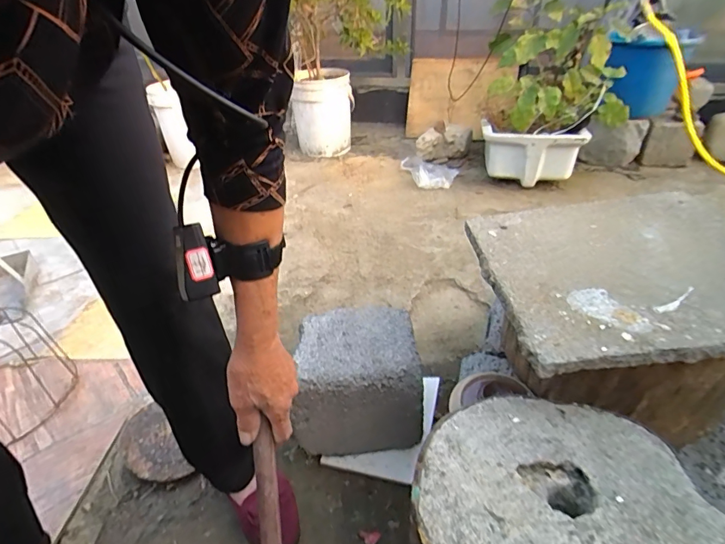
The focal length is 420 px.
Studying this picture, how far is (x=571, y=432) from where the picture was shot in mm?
452

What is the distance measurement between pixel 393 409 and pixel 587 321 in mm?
353

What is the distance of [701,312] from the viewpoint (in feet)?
1.61

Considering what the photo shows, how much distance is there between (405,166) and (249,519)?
145.5 cm

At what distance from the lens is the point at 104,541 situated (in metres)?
0.68

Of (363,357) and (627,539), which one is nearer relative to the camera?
(627,539)

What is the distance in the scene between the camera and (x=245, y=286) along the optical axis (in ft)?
1.33

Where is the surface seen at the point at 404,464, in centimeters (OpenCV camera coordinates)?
(7.5, 34.0, 74.8)

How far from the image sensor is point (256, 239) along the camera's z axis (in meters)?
0.39

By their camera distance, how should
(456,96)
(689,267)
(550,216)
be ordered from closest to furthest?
1. (689,267)
2. (550,216)
3. (456,96)

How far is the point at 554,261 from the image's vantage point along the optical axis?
0.58m

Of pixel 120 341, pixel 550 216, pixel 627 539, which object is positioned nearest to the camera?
pixel 627 539

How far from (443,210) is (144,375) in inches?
46.07

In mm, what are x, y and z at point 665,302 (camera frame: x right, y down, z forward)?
(364, 37, 507)

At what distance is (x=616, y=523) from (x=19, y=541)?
68.8 cm

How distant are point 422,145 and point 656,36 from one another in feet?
2.76

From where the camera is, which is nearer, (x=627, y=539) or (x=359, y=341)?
(x=627, y=539)

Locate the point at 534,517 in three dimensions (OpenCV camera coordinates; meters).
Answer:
(0.150, 0.214, 0.369)

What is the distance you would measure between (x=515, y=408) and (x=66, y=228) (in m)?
0.54

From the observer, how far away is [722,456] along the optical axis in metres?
0.57

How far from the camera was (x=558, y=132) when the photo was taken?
4.828 ft

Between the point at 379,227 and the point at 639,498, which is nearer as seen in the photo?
the point at 639,498

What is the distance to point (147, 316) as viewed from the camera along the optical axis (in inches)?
19.65
